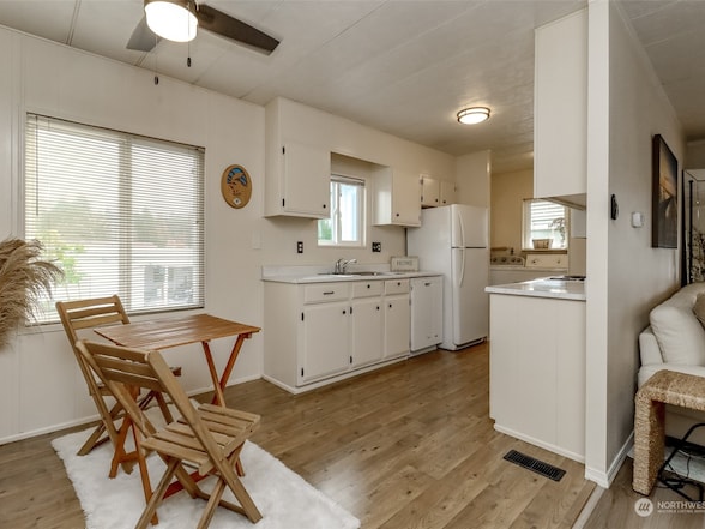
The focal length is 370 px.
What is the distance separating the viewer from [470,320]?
179 inches

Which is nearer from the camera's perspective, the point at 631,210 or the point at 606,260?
the point at 606,260

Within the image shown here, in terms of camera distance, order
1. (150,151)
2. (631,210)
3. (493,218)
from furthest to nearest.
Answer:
1. (493,218)
2. (150,151)
3. (631,210)

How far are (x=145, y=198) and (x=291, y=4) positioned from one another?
1.75m

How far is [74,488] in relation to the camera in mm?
1774

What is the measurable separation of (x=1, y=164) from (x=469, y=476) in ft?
10.7

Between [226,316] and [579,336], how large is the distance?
262cm

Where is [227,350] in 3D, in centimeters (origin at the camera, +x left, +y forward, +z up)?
(111, 322, -76)

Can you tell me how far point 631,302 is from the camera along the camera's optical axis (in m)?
2.29

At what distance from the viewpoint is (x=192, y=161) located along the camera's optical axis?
3.05 metres

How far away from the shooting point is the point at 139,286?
278 cm

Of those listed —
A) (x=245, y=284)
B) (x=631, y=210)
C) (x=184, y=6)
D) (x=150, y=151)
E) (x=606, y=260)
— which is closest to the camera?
(x=184, y=6)

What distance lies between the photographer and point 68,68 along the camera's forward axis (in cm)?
243

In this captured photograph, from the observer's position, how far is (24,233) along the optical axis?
2.30 m

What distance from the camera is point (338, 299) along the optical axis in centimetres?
334

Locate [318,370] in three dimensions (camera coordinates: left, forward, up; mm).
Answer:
(298, 3178, -912)

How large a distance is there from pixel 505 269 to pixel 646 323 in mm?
3103

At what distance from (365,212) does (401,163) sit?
729 millimetres

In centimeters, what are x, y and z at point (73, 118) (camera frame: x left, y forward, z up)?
(189, 245, 99)

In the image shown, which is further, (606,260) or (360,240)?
(360,240)

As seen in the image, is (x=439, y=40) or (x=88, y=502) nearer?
(x=88, y=502)

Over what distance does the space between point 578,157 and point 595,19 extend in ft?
2.24

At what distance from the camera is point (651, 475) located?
1.82 metres
